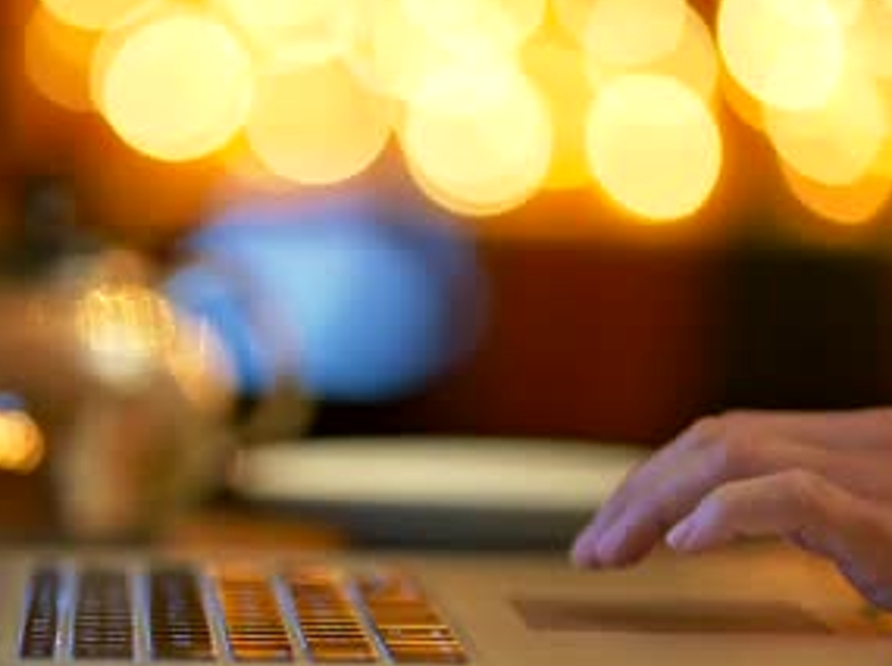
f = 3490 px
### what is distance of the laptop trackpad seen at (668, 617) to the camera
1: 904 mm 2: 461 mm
1

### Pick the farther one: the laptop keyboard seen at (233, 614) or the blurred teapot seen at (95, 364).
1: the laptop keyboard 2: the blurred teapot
2

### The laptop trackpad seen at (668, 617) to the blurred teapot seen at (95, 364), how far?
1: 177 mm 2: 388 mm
2

